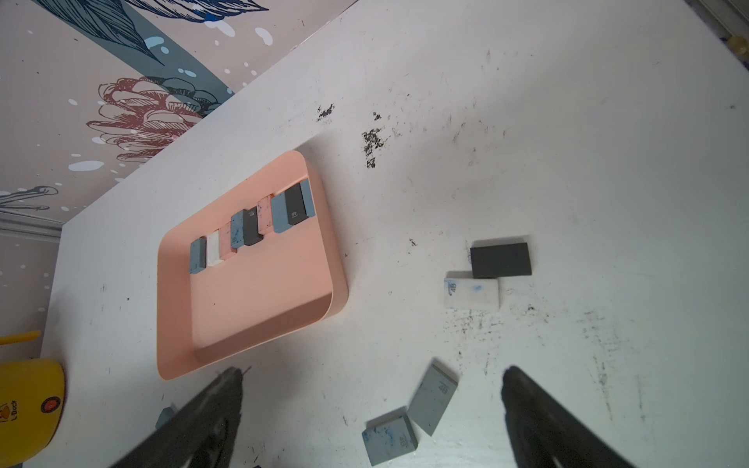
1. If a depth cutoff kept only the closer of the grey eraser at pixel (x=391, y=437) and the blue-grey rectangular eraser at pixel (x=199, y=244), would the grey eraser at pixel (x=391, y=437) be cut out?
no
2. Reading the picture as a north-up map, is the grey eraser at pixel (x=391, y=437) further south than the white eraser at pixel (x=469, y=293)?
yes
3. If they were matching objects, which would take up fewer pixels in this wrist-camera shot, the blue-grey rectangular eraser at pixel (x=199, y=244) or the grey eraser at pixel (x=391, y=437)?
the blue-grey rectangular eraser
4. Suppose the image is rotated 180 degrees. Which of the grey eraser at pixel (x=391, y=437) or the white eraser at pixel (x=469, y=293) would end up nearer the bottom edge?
the white eraser
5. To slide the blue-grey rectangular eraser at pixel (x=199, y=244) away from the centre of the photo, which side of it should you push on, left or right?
right
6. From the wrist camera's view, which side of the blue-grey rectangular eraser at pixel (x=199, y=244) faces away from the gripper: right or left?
left
